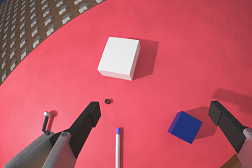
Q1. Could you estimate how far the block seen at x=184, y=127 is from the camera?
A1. 202 millimeters

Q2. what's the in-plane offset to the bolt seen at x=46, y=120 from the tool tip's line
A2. 221 millimeters left, 81 millimeters down

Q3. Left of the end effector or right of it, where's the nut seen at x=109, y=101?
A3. Left

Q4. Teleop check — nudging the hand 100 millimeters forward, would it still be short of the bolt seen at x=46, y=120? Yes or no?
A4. No

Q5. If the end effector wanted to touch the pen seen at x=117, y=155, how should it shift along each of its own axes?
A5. 59 millimeters left, 126 millimeters down, 51 millimeters forward

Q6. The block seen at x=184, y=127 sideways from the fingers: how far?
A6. 51 millimeters right

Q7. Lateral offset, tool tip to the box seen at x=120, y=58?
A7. 56 millimeters left

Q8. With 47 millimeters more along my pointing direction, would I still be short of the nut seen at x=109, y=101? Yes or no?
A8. Yes

